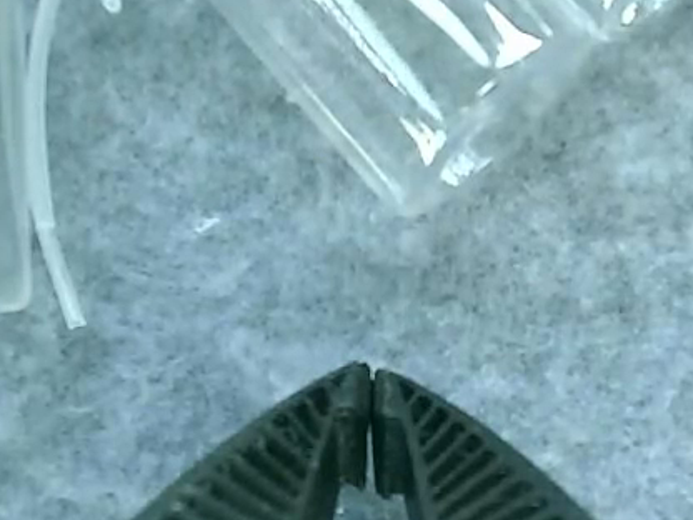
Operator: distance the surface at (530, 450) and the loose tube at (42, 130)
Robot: approx. 11.2 cm
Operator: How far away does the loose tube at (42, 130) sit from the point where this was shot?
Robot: approx. 15.5 cm
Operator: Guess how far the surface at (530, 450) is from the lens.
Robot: approx. 13.0 cm
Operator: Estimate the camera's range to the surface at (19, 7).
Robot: approx. 15.9 cm
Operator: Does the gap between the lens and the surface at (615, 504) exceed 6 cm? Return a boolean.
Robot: true
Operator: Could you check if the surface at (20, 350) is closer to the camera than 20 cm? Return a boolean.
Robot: true
